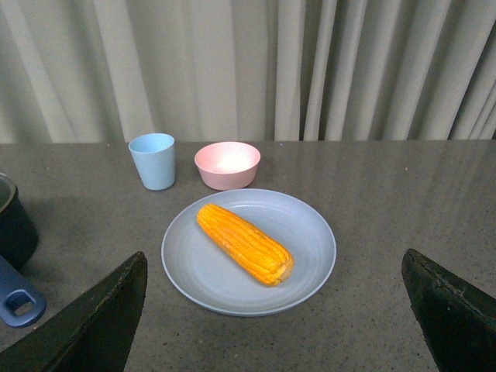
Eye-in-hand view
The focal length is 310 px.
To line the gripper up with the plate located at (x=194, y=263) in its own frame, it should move 3 inches to the left and 8 inches down.
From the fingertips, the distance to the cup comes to 17 inches.
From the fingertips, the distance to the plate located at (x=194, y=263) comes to 12 inches.
